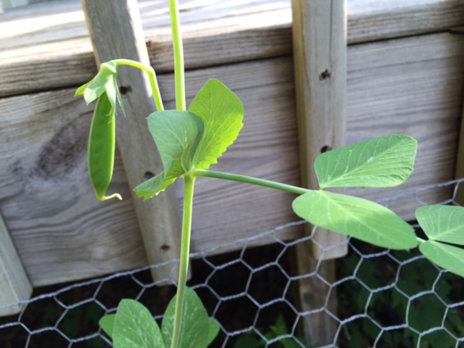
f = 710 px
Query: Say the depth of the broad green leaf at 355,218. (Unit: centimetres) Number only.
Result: 27.9
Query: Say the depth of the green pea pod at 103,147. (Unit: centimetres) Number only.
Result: 35.5
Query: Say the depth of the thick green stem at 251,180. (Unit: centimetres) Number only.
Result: 31.9
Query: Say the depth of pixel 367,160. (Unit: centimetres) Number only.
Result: 34.2
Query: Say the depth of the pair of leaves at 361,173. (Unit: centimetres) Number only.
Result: 33.7
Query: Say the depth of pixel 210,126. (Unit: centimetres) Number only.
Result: 34.6
